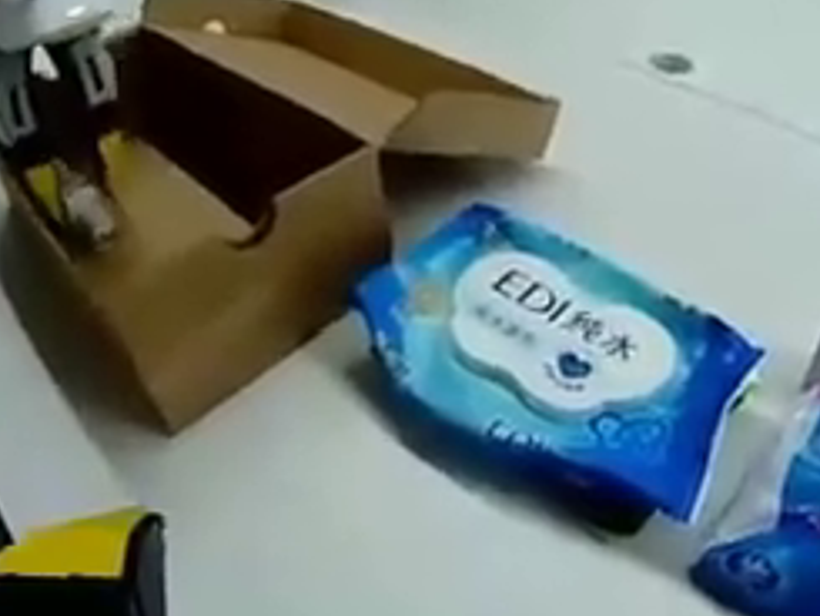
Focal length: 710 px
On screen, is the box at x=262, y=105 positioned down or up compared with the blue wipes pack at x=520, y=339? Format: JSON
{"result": "up"}
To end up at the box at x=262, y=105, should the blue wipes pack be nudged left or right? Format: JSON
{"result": "left"}
